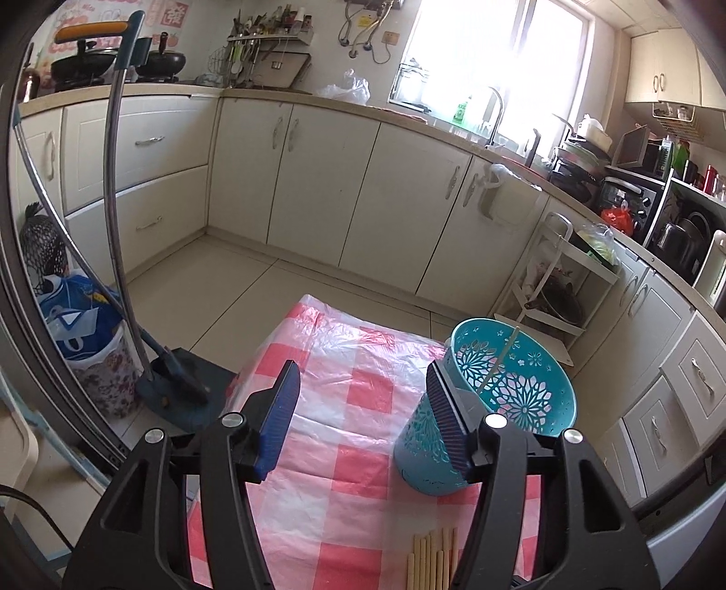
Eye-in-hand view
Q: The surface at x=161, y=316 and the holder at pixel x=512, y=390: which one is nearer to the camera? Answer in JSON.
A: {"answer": "holder at pixel x=512, y=390"}
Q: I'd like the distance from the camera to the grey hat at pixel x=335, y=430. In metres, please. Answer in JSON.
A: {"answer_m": null}
